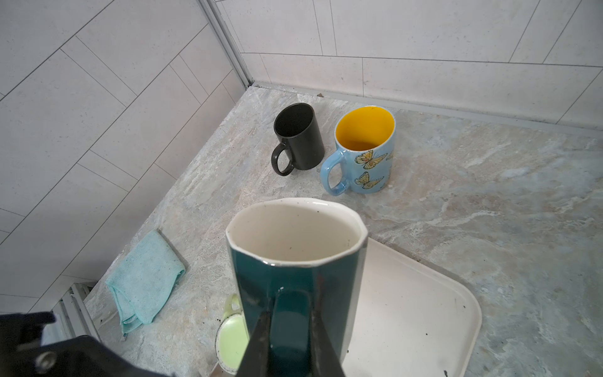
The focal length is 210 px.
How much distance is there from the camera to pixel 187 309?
40.6cm

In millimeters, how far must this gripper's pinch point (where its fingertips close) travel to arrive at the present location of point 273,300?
12

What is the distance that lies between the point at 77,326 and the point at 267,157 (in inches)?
22.17

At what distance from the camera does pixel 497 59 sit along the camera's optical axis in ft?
1.087

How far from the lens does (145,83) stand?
0.519 metres

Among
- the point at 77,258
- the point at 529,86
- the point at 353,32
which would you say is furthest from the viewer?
the point at 77,258

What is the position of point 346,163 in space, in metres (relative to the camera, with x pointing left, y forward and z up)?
(-0.087, 0.327, 0.056)

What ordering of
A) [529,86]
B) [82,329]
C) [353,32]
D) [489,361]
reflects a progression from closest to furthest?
[489,361], [529,86], [353,32], [82,329]

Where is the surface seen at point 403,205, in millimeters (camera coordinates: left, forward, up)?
(-190, 354, -4)

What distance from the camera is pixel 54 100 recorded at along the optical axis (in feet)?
1.368

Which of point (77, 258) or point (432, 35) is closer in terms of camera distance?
point (432, 35)

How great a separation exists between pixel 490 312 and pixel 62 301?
0.877 meters

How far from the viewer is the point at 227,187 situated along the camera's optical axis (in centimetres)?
51.1

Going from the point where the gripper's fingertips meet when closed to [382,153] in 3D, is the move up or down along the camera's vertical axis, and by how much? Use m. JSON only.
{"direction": "up", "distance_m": 0.116}

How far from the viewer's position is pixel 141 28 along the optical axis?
0.478 metres

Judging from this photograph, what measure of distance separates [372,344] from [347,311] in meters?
0.229

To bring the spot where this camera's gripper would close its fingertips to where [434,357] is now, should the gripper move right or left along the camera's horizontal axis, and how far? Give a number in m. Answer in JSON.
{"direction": "right", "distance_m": 0.180}

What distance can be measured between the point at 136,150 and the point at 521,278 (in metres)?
0.783

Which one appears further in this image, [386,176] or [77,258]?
[77,258]

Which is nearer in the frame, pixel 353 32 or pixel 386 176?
pixel 386 176

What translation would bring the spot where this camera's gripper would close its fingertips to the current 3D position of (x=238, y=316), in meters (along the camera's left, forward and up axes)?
(0.062, 0.162, -0.078)

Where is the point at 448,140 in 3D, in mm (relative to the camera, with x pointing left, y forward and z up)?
(-283, 376, 104)

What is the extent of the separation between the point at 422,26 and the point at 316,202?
0.392 m

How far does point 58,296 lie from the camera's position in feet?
1.731

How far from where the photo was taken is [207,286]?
413 millimetres

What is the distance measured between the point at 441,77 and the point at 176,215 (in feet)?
2.082

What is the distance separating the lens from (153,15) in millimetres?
486
